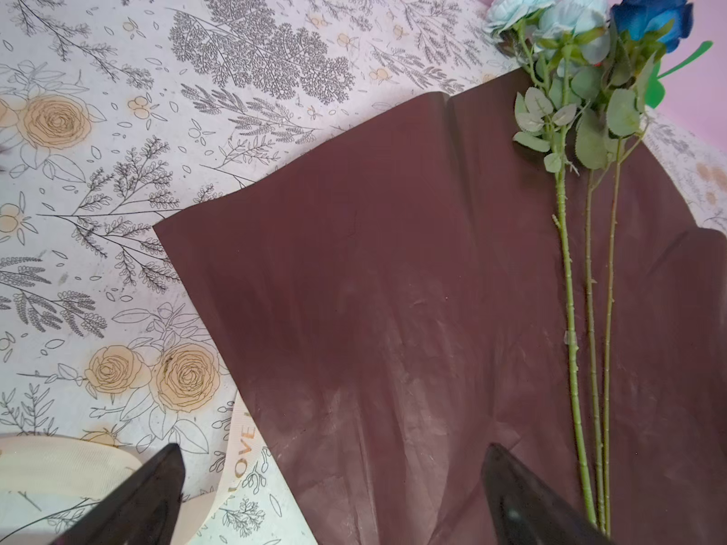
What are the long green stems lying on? A dark brown-maroon sheet
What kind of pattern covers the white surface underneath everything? A floral and leafy print
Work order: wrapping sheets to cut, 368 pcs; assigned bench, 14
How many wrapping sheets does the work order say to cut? 368 pcs
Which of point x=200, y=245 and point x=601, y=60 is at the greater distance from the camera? Point x=601, y=60 sits farther back.
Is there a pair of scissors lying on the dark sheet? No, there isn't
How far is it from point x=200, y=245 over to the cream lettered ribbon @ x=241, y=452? Around 0.129m.
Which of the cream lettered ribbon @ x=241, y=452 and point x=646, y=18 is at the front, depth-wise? The cream lettered ribbon @ x=241, y=452 is in front.
